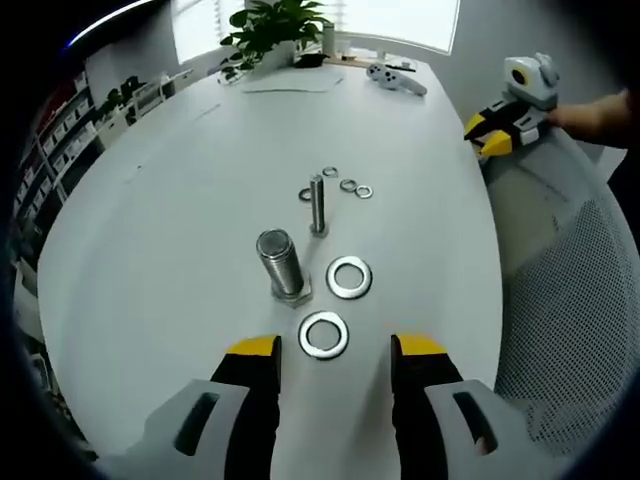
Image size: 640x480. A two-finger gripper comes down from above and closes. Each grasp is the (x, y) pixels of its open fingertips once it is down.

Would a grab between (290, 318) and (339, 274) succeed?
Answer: No

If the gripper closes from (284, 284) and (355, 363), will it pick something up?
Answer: No

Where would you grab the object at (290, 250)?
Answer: [[239, 285], [324, 246]]

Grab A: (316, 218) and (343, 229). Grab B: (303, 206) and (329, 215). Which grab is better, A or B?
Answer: B

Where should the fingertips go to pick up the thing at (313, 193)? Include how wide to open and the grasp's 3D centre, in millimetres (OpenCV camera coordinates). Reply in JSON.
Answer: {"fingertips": [[294, 193], [341, 227]], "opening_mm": 52, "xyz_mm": [-13, -26, 163]}

